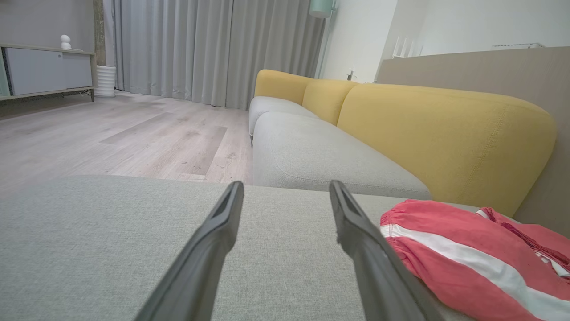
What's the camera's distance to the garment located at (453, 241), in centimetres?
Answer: 24.5 cm
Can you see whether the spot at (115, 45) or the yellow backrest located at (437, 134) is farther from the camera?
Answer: the spot at (115, 45)
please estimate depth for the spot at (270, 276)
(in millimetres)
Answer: 226 mm
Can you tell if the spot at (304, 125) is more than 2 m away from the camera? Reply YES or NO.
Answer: NO
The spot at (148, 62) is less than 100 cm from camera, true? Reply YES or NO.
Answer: NO
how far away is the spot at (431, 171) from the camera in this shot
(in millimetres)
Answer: 783 mm
